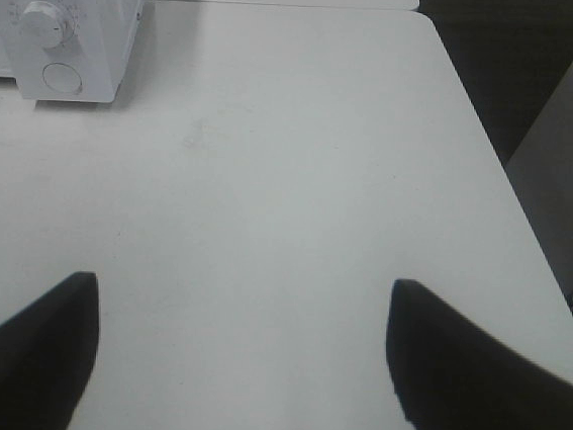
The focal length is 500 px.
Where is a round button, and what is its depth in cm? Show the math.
Pixel: (62, 77)
Edge pixels: (42, 76), (80, 79)
Apparent size = √((80 - 42)² + (79 - 76)²) = 38 px
Real size ≈ 3.7 cm
Distance = focal length · real size / apparent size = 500 · 3.7 / 38 = 48.7 cm
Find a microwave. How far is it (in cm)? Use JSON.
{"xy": [49, 21], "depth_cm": 43.6}
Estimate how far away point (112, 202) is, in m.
0.45
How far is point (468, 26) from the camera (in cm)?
205.0
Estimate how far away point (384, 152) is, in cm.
51.5
